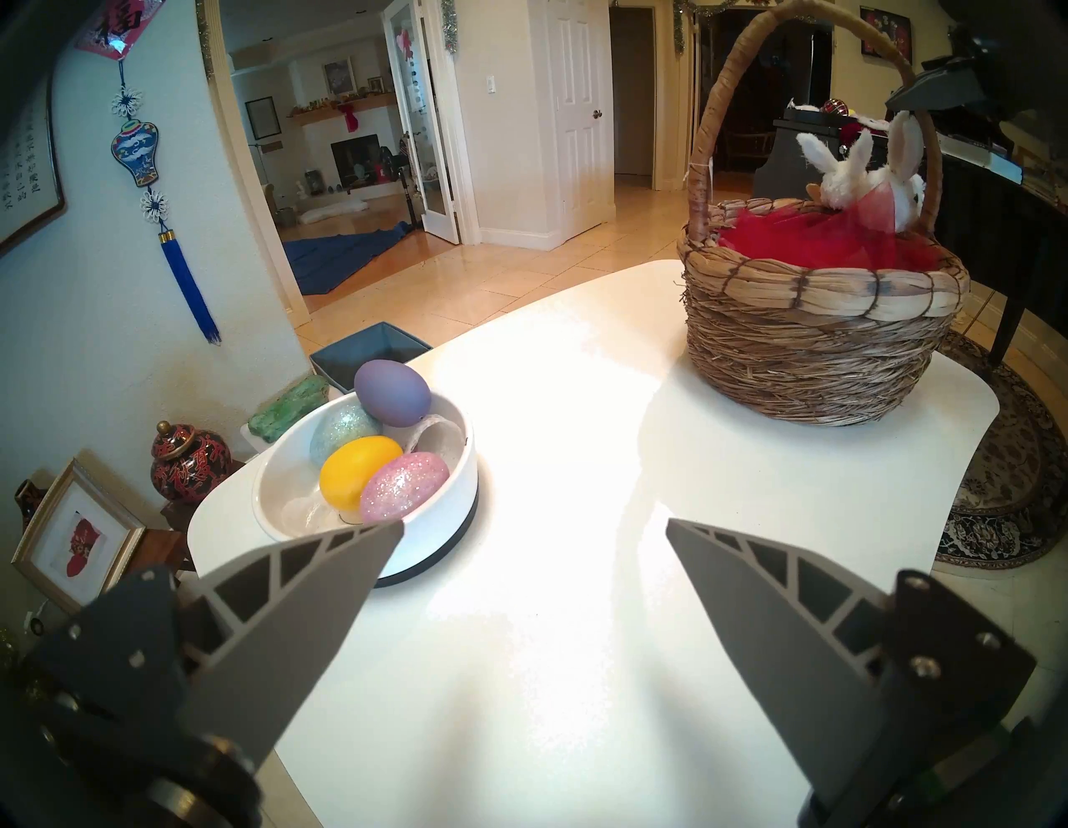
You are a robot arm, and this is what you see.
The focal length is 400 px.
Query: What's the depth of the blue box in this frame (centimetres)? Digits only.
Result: 159.9
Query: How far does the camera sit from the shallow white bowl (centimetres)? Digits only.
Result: 24.5
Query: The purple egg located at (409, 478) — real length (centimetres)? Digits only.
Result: 5.3
